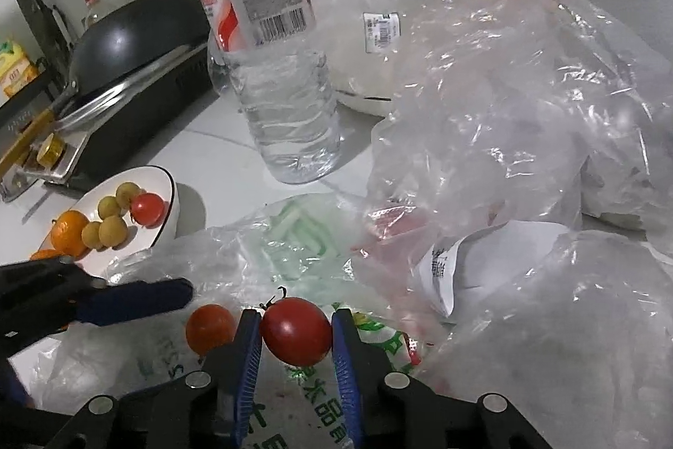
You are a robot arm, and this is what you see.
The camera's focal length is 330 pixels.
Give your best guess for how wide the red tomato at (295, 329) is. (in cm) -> Somewhere near 2.7 centimeters.
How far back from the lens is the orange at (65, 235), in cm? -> It's roughly 23.8 centimeters from the lens.
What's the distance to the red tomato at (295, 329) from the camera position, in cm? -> Close to 11.0 centimeters.
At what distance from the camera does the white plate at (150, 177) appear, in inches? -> It's roughly 10.6 inches from the lens.
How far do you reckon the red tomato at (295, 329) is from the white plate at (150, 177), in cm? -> Close to 22.0 centimeters.
